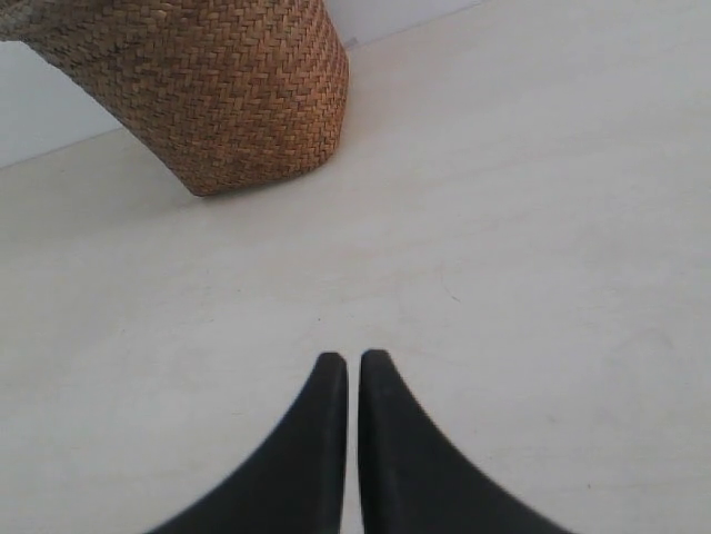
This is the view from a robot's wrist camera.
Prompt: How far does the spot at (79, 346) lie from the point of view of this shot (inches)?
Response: 19.6in

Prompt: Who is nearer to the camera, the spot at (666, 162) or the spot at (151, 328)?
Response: The spot at (666, 162)

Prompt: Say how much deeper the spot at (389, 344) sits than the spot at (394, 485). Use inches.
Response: 11.2in

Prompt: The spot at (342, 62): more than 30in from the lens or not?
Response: No

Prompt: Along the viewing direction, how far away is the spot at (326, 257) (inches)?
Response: 16.9in

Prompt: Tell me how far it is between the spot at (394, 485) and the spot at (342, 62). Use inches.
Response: 19.8in

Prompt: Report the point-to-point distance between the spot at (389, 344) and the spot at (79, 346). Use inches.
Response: 12.1in

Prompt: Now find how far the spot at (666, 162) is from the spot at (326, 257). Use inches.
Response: 9.5in

